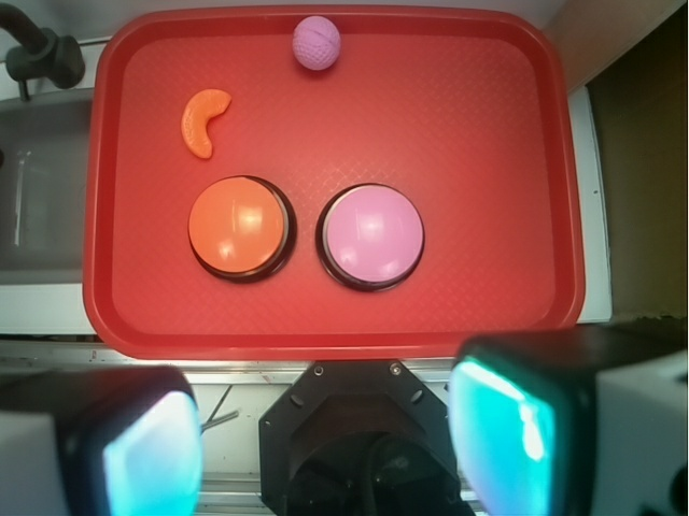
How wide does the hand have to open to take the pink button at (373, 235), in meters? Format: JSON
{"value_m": 0.086}
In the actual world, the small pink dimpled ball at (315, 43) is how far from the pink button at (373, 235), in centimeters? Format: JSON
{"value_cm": 16.2}
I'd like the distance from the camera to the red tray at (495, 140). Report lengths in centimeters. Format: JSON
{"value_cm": 30.7}
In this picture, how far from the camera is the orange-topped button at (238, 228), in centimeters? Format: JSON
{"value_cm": 27.6}
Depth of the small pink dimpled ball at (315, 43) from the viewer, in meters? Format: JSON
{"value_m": 0.279}
